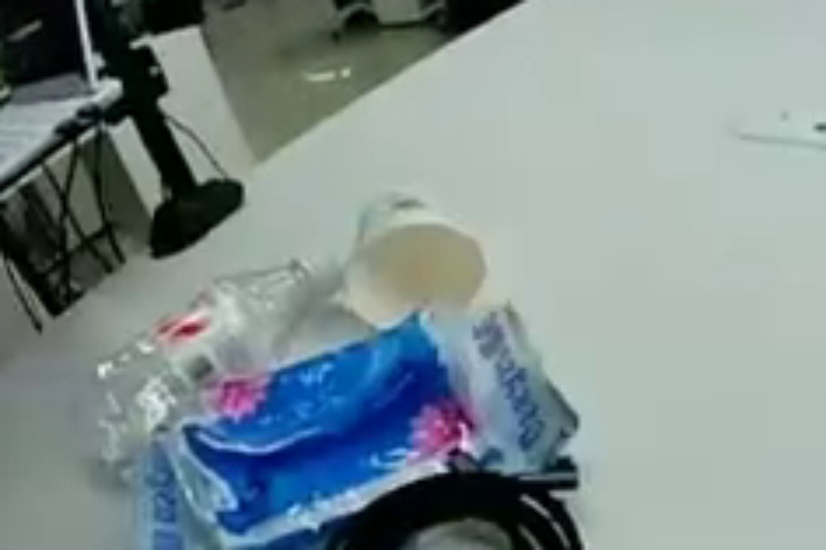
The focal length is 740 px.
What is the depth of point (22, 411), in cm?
47.8
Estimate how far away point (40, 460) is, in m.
0.423
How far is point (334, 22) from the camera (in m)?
4.273
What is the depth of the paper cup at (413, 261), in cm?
42.6
